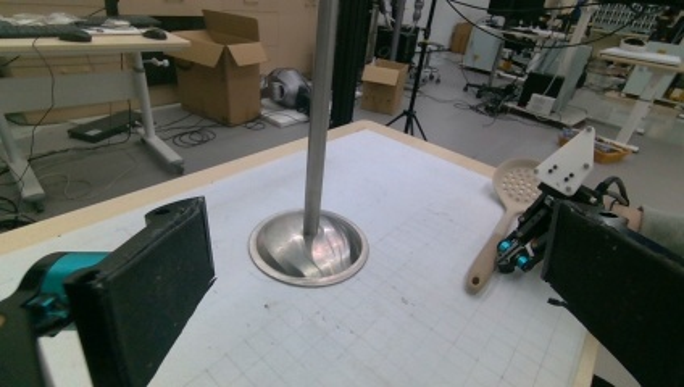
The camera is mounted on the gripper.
How far is the point at (655, 136) from where the picture was taken?
3365 millimeters.
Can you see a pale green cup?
No.
Find a spoon. Give the pixel, then the depth in millimeters. It may not be in the frame, in which case answer 'missing'.
(517, 183), 597 millimeters
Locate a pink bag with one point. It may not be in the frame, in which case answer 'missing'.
missing
